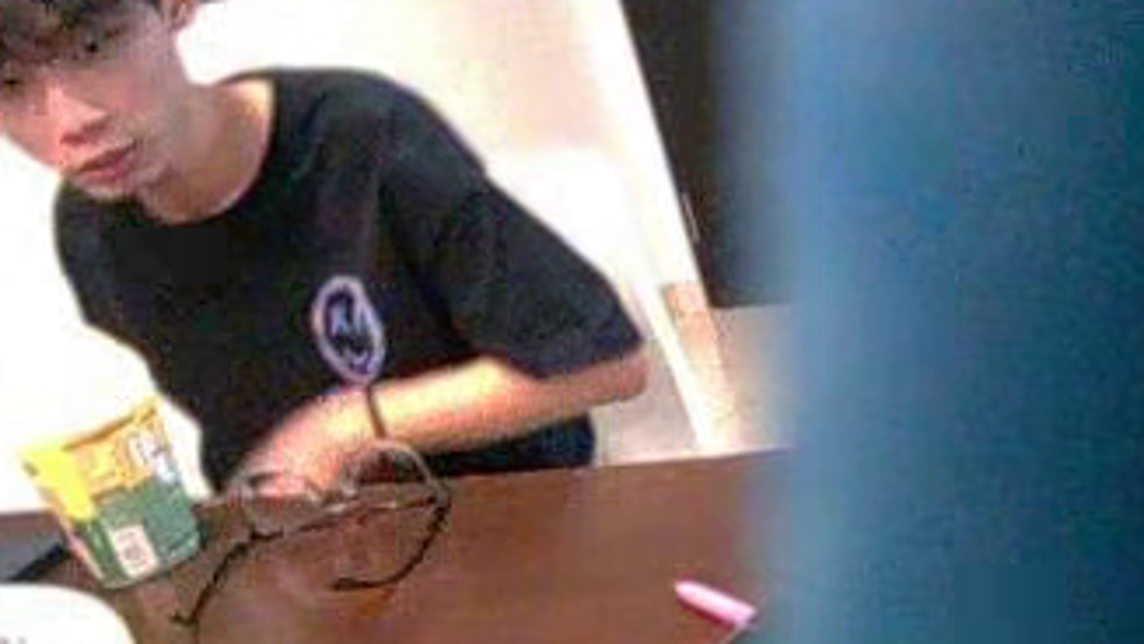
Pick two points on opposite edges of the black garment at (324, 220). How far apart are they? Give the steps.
True size ≈ 23.9 cm
Opposite edges: (277, 70), (375, 381)
Size in pixels = sqrt((375 - 277)^2 + (381 - 70)^2) = 326 px
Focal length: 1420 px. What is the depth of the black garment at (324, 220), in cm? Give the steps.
Distance = focal length * true size / size in pixels = 1420 * 23.9 / 326 = 104.1 cm
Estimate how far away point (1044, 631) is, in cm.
6.6
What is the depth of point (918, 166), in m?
0.06
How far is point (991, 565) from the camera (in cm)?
6.6
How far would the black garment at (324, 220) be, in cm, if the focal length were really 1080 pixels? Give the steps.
Distance = focal length * true size / size in pixels = 1080 * 23.9 / 326 = 79.2 cm
